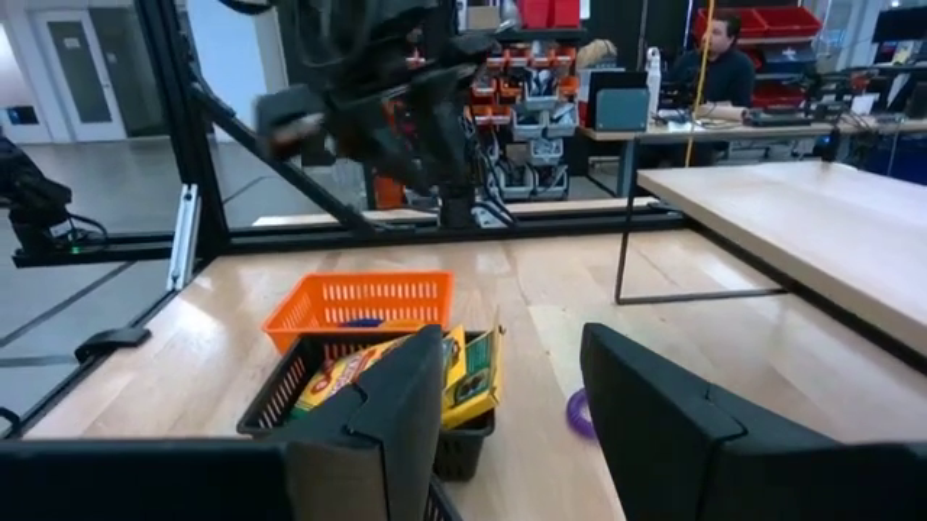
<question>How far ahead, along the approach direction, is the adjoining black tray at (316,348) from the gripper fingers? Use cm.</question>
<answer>about 23.2 cm</answer>
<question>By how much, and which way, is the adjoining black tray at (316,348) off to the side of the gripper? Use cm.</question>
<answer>left: 13.2 cm</answer>
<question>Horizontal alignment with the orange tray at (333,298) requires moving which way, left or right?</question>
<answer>left</answer>
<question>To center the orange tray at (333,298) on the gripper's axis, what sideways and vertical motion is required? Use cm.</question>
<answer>left: 14.8 cm, down: 14.8 cm</answer>
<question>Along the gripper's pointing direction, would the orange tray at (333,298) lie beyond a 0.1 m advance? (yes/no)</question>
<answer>yes</answer>
